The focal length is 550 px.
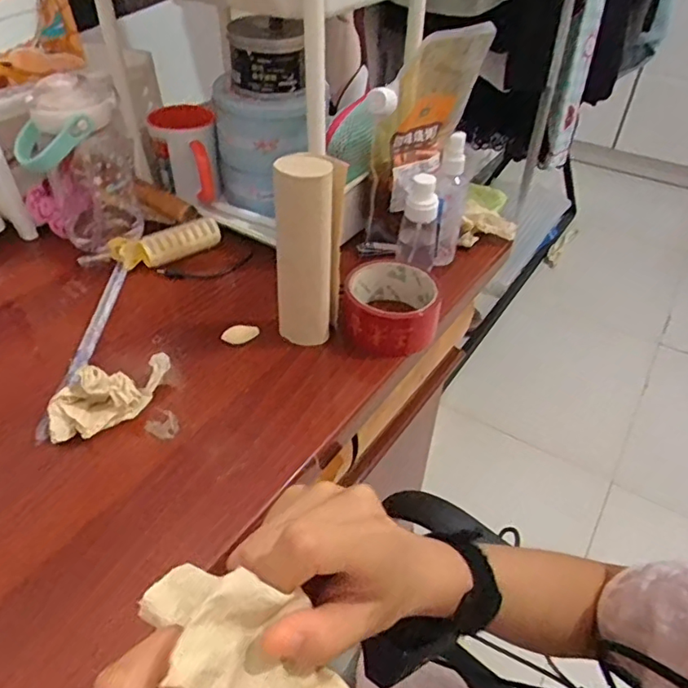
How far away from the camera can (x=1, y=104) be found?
543mm

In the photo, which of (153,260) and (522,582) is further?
(153,260)

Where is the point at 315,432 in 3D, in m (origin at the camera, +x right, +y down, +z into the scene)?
(-0.022, 0.070, 0.441)

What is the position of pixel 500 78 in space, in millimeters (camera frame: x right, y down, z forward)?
(321, -543, 1136)

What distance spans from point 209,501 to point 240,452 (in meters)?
0.044

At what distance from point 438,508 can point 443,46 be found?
0.440m

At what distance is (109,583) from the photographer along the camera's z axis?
0.363 m

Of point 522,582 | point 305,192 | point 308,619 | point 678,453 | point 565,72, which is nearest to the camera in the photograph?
point 308,619

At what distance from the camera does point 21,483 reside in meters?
0.395

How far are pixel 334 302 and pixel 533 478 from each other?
1070mm

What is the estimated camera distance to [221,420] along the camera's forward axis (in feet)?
1.472

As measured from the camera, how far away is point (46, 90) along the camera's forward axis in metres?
0.521

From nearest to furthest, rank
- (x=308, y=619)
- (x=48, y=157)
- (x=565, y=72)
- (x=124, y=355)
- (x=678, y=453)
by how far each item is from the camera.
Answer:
1. (x=308, y=619)
2. (x=124, y=355)
3. (x=48, y=157)
4. (x=565, y=72)
5. (x=678, y=453)

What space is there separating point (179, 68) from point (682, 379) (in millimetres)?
1510

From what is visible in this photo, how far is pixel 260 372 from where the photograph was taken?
0.485m

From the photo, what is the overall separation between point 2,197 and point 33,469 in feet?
1.160

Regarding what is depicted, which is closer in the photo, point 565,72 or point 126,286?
point 126,286

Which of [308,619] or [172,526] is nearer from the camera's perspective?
[308,619]

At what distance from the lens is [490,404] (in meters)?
1.598

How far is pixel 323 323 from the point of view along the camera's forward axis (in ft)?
1.638

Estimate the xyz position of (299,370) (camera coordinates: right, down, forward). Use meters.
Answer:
(-0.039, 0.023, 0.488)

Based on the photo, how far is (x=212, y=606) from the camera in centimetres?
17.9
